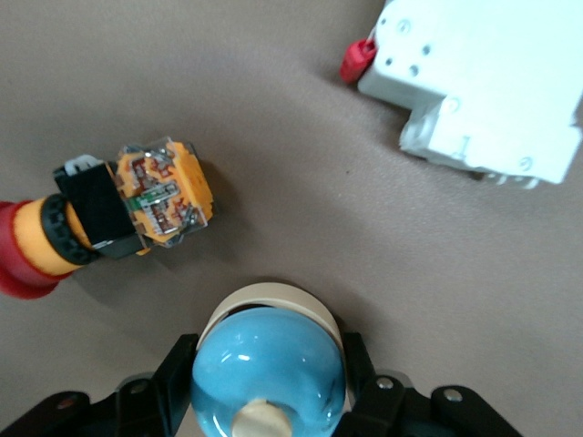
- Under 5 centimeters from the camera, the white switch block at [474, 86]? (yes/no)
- no
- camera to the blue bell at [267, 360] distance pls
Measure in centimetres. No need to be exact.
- 12 centimeters from the camera.
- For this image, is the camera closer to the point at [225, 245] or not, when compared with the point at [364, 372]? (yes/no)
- no
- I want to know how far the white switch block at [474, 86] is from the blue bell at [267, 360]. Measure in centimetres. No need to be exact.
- Around 11 centimeters.
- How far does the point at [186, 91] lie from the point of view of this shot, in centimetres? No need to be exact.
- It's 14 centimeters away.
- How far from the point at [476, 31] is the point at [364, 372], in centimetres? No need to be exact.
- About 11 centimeters, straight-line.
